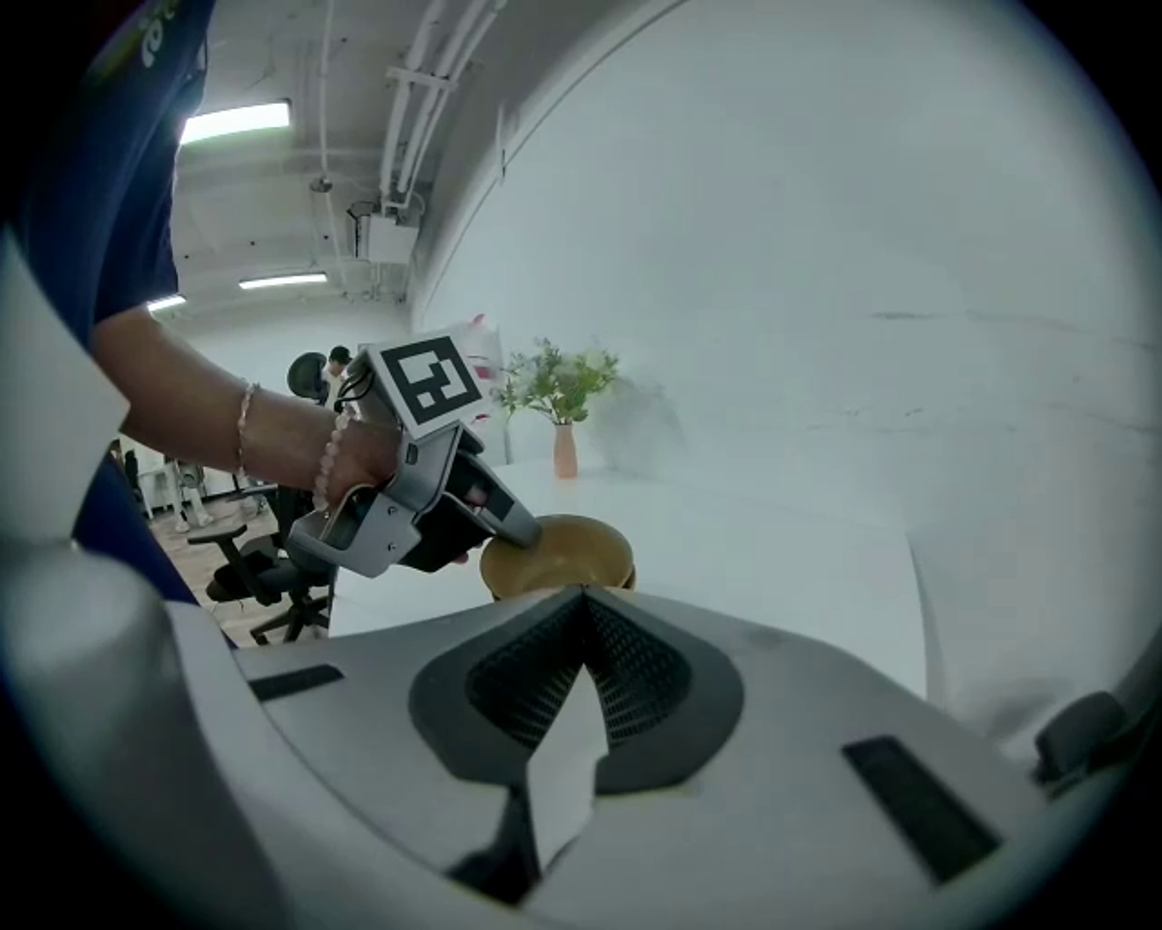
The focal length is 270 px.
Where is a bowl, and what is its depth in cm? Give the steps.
Pixel: (578, 551)
Endpoints: (479, 561), (629, 546)
Apparent size = sqrt((629 - 479)^2 + (561 - 546)^2) = 151 px
True size ≈ 12.2 cm
Depth = focal length * true size / apparent size = 270 * 12.2 / 151 = 21.8 cm
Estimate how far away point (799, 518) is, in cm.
36.2
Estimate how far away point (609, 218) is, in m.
0.574
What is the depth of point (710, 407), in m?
0.485
